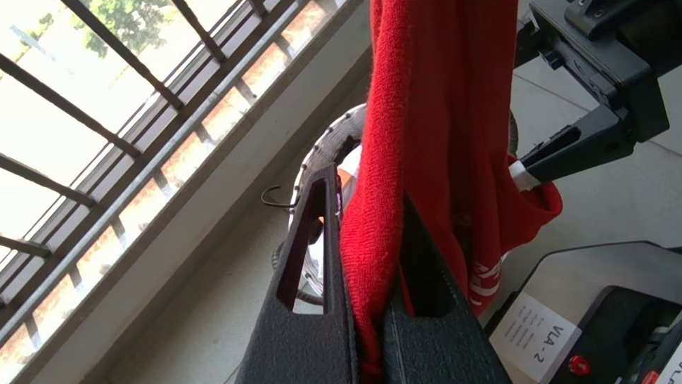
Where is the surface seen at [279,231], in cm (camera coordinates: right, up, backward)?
(-15.4, -9.7, -112.1)

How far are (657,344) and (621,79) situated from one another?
0.479m

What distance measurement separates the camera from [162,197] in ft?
2.940

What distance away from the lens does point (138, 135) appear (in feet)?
2.912

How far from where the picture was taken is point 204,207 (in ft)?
3.257

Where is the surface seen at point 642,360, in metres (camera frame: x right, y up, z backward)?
(0.339, -0.191, -0.530)

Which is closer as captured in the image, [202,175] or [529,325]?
[529,325]

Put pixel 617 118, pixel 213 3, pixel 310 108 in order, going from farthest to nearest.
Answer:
pixel 310 108 > pixel 213 3 > pixel 617 118

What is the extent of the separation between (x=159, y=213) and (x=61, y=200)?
0.607 ft

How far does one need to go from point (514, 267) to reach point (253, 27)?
734mm

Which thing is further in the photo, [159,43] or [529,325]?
[159,43]

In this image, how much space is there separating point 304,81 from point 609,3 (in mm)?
810

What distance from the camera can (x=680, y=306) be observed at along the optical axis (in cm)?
67.6

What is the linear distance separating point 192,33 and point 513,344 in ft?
2.547

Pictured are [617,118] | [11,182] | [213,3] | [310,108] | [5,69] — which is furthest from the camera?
[310,108]

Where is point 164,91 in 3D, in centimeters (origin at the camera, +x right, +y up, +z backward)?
(-33.5, 19.0, -84.1)

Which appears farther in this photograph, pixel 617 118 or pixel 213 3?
pixel 213 3

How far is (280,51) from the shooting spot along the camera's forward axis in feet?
3.147

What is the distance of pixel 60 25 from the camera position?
0.661 metres

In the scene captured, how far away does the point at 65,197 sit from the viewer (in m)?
0.845

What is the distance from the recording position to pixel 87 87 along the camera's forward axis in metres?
0.756

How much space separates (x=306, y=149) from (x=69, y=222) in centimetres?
58.3

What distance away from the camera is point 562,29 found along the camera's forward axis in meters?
0.276
